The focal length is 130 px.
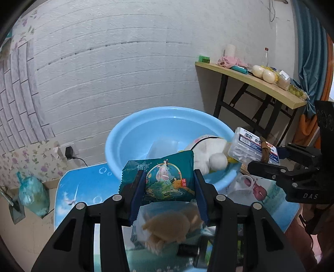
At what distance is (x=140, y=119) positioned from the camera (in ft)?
0.995

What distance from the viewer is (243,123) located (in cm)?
131.3

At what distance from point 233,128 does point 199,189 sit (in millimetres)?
1369

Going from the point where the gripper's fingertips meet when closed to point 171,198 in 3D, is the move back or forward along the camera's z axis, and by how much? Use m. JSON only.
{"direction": "back", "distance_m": 0.025}

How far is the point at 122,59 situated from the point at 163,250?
68.4 centimetres

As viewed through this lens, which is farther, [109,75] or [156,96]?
[156,96]

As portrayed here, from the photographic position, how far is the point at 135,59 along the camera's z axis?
0.519m

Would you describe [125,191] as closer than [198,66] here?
Yes

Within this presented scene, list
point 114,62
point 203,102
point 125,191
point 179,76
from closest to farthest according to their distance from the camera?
1. point 125,191
2. point 114,62
3. point 179,76
4. point 203,102

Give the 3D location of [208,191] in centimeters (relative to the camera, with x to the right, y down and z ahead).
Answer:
(2.9, 3.6, 8.2)

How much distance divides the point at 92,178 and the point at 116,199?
238 millimetres

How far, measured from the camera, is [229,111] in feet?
3.482

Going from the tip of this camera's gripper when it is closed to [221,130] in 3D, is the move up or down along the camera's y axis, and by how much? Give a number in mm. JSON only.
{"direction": "up", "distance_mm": 56}

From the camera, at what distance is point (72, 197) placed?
0.672ft

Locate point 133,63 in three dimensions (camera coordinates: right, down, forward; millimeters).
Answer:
(-166, -369, 526)

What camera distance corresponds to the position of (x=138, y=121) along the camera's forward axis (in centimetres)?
30.1

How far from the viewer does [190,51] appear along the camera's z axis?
23.40 inches

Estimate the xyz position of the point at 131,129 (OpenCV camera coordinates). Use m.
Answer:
(-0.084, -0.025, 0.285)

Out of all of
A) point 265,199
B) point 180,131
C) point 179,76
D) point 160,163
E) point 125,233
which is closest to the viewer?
point 160,163

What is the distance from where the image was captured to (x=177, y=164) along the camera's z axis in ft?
0.379

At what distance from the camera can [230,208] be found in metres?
0.061

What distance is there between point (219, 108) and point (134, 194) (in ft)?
2.757

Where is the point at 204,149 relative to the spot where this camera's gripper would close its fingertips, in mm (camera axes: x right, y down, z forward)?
(52, -21, 44)

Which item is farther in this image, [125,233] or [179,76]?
[179,76]

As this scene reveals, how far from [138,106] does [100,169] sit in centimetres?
48.0

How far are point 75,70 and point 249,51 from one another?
1.234m

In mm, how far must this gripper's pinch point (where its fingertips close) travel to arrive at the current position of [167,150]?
183
